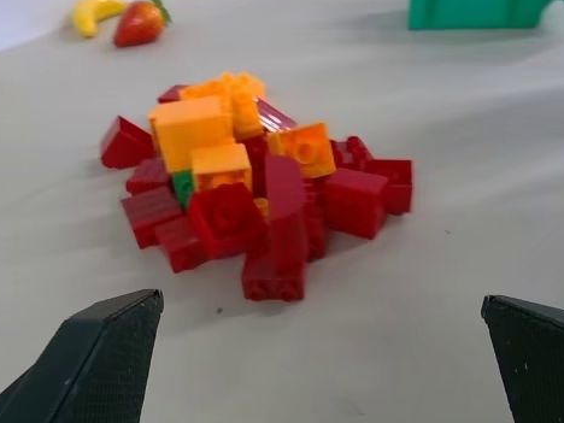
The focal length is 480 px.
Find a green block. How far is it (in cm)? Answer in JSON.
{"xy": [433, 7], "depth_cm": 49.7}
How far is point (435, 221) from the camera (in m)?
0.258
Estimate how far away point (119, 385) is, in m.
0.077
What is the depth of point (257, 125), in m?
0.294
